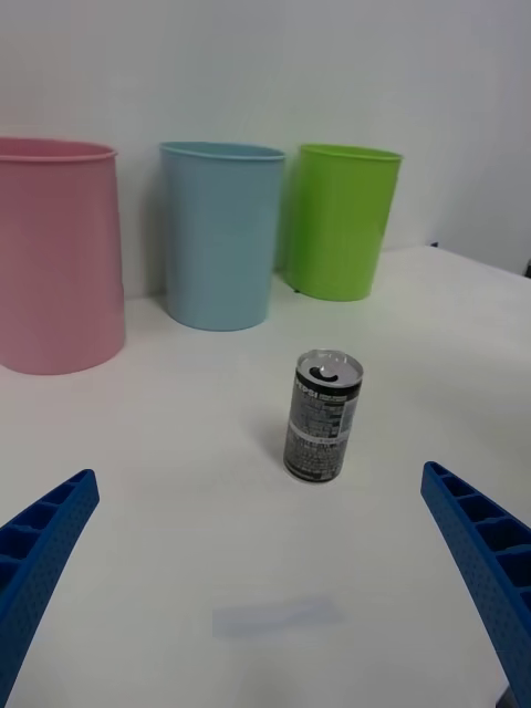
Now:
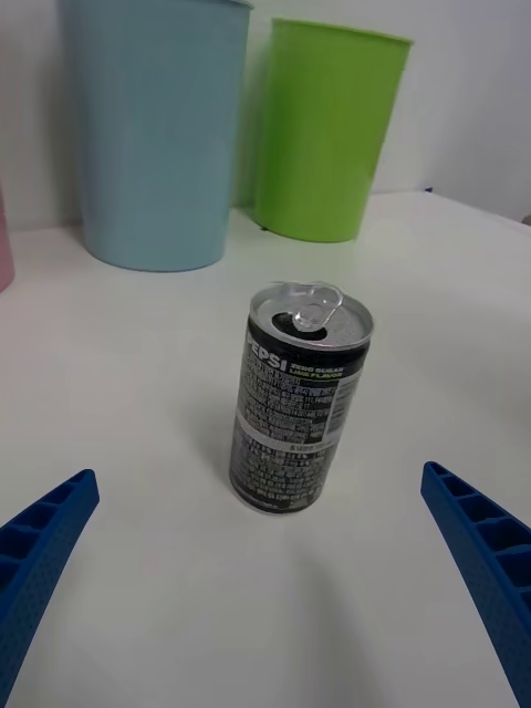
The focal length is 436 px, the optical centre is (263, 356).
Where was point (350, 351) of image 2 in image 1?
[350, 386]
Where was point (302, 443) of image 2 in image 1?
[327, 437]
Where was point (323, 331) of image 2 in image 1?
[336, 376]
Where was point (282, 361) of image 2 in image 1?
[315, 393]
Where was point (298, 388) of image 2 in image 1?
[323, 407]
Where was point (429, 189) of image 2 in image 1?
[435, 244]
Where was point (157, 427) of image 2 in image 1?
[237, 435]
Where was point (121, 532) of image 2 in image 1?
[226, 490]
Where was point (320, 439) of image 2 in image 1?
[336, 436]
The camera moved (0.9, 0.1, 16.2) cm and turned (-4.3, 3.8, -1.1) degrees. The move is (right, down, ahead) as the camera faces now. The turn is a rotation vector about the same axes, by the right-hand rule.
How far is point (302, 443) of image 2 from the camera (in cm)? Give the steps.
Same point in image 1: (327, 437)
Lens distortion: small
Corrected for the turn = (327, 437) rotated by (4.3, -3.8, 1.1) degrees = (296, 404)
Disparity in y = 404 − 443 = -39 px
Pixels from centre = 404 − 356 = 48 px
Depth = (focal length × move down − pixels from centre × move ahead) / disparity = (436 × 0.1 − 48 × 16.2) / (-39) = (43.6 − 777.6) / (-39) = -734 / (-39) = 18.8 cm
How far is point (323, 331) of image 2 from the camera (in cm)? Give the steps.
Same point in image 1: (336, 376)
Lens distortion: small
Corrected for the turn = (336, 376) rotated by (4.3, -3.8, 1.1) degrees = (306, 344)
Disparity in x = 306 − 323 = -17 px
Pixels from centre = 306 − 263 = 43 px
Depth = (focal length × move right − pixels from centre × move ahead) / disparity = (436 × 0.9 − 43 × 16.2) / (-17) = (392.4 − 696.6) / (-17) = -304.2 / (-17) = 17.9 cm
